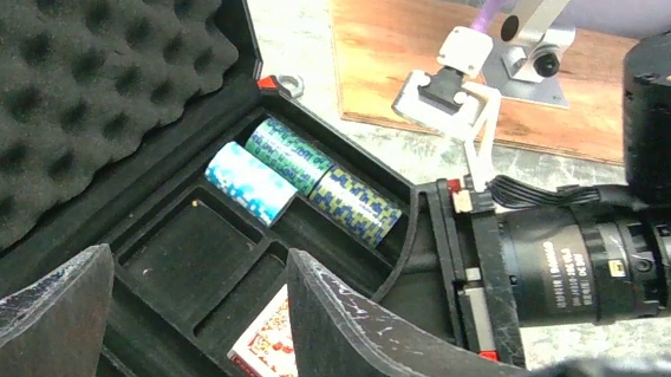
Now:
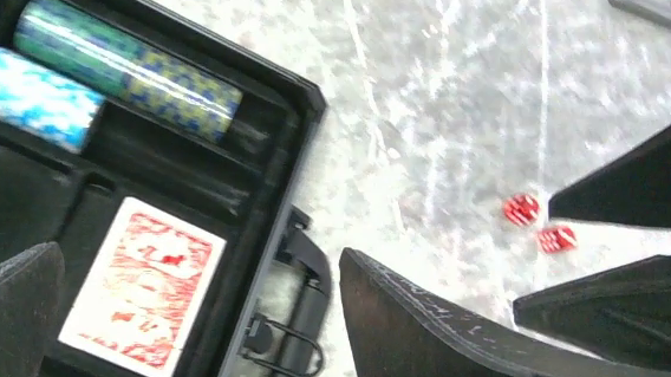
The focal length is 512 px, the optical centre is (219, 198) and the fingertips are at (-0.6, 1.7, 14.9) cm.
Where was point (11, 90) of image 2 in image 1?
[236, 170]
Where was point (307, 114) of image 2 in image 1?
[451, 246]
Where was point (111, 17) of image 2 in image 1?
[313, 143]
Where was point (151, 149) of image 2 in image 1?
[321, 241]
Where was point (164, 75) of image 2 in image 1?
[345, 185]
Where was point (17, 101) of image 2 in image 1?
[238, 177]
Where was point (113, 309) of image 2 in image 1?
[277, 339]
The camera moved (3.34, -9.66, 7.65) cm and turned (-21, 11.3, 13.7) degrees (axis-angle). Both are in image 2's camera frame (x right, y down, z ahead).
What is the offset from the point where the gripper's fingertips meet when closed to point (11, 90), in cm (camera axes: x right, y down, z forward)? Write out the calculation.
Same point in image 1: (236, 170)
Lens distortion: small
With the camera's turn undone = (236, 170) rotated by (21, -11.3, -13.7) degrees = (98, -23)
Shift in y = -23 − 90 = -113 px
Pixels from centre = -23 − 198 = -221 px
Depth = (focal length × move down − pixels from centre × move ahead) / shift = (512 × (-9.66) − (-221) × 7.65) / (-113) = (-4945.92 − (-1690.65)) / (-113) = -3255.27 / (-113) = 28.8 cm
Right of the camera = (x − centre x) × depth / focal length = (11 − 219) × 28.8 / 512 = -11.7 cm
Down from the camera = (y − centre y) × depth / focal length = (90 − 198) × 28.8 / 512 = -6.1 cm
Offset = (right, down, depth) − fingertips = (-11.7, -6.1, 28.8) − (-0.6, 1.7, 14.9) = (-11.1, -7.8, 13.9) cm
Between the fingers? no
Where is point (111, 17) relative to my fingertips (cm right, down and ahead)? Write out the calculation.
Same point in image 1: (313, 143)
Lens distortion: small
With the camera's turn undone = (313, 143) rotated by (21, -11.3, -13.7) degrees = (174, -72)
Shift in y = -72 − 17 = -89 px
Pixels from centre = -72 − 198 = -270 px
Depth = (focal length × move down − pixels from centre × move ahead) / shift = (512 × (-9.66) − (-270) × 7.65) / (-89) = (-4945.92 − (-2065.5)) / (-89) = -2880.42 / (-89) = 32.4 cm
Right of the camera = (x − centre x) × depth / focal length = (111 − 219) × 32.4 / 512 = -6.8 cm
Down from the camera = (y − centre y) × depth / focal length = (17 − 198) × 32.4 / 512 = -11.5 cm
Offset = (right, down, depth) − fingertips = (-6.8, -11.5, 32.4) − (-0.6, 1.7, 14.9) = (-6.2, -13.2, 17.5) cm
Between the fingers? no
